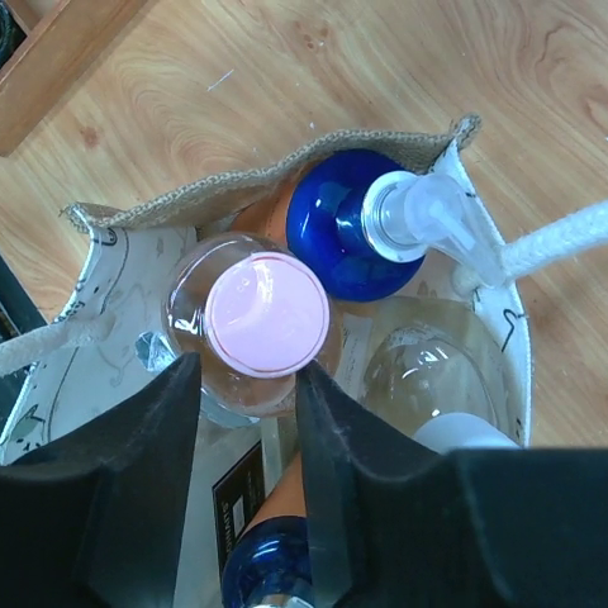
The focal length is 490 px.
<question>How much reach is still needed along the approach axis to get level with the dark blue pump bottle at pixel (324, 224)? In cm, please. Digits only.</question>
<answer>5.0</answer>
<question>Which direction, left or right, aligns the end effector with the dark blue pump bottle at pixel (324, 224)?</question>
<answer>right</answer>
